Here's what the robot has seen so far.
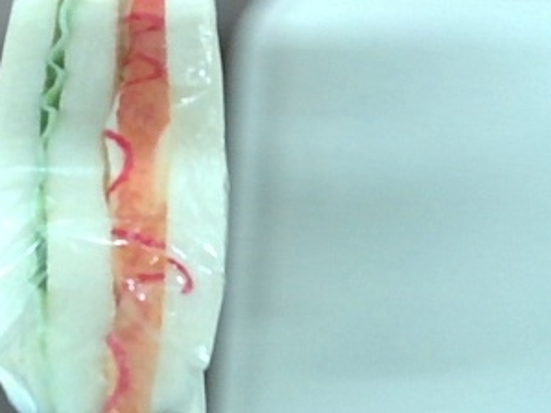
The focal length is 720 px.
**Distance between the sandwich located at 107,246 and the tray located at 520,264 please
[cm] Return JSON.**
{"estimate_cm": 21.7}

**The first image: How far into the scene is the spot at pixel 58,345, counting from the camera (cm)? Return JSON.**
{"estimate_cm": 12.9}

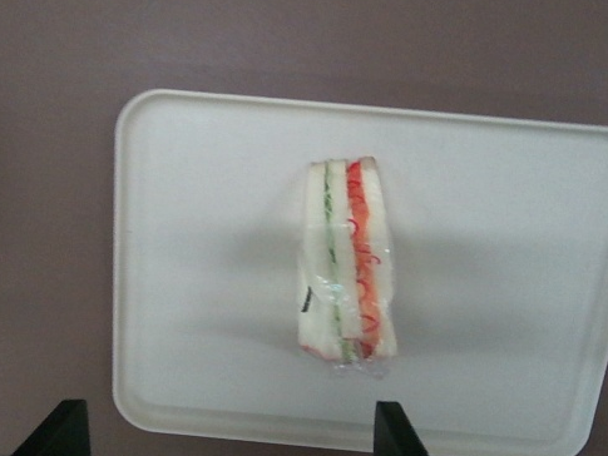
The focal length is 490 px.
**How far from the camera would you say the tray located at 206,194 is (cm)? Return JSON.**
{"estimate_cm": 35.3}

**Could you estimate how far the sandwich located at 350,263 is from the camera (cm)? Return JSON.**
{"estimate_cm": 32.4}

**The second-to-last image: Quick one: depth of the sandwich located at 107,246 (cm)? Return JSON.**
{"estimate_cm": 13.0}

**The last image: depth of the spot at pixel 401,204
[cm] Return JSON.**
{"estimate_cm": 35.7}

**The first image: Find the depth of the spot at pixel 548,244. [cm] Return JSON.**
{"estimate_cm": 30.4}

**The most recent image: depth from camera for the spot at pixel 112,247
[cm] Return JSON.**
{"estimate_cm": 35.9}

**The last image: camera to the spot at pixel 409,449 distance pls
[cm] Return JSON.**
{"estimate_cm": 11.7}

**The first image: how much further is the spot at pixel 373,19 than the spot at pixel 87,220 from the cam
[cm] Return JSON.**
{"estimate_cm": 13.1}

